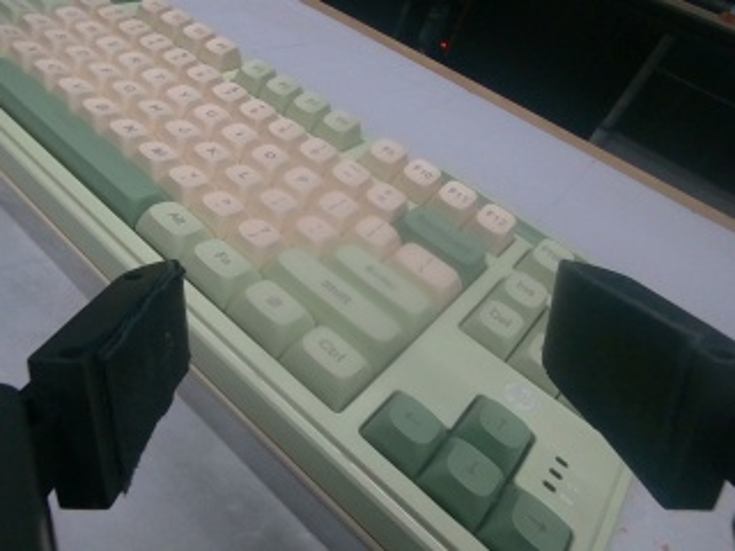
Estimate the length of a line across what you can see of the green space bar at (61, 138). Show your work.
True size: about 1.7 cm
Edges: (50, 152), (79, 120)
Size in pixels = sqrt((79 - 50)^2 + (152 - 120)^2) = 43 px
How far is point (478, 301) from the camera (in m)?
0.180
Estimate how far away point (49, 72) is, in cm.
21.1
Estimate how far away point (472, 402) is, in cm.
14.9
